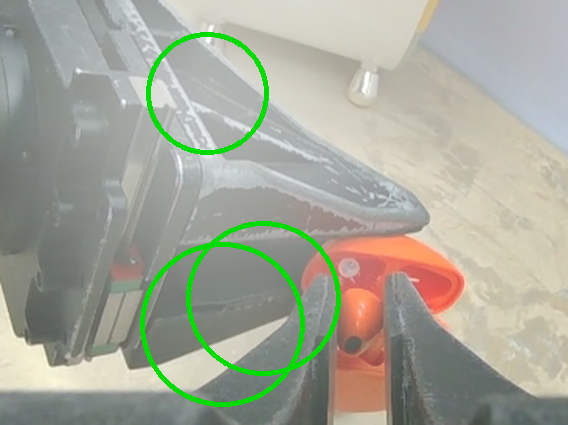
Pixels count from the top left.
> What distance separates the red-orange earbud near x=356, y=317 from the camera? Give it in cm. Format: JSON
{"estimate_cm": 15.2}
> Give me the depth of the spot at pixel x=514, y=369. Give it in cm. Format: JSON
{"estimate_cm": 36.1}
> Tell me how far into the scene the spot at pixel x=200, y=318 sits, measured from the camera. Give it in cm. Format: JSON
{"estimate_cm": 15.6}
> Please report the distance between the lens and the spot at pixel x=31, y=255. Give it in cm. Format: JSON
{"estimate_cm": 14.1}
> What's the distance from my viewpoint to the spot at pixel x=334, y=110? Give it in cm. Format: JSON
{"estimate_cm": 48.2}
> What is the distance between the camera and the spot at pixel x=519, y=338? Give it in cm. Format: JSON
{"estimate_cm": 37.6}
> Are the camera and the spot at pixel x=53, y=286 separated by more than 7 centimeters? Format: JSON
{"estimate": true}
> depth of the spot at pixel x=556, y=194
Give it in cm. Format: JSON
{"estimate_cm": 47.7}
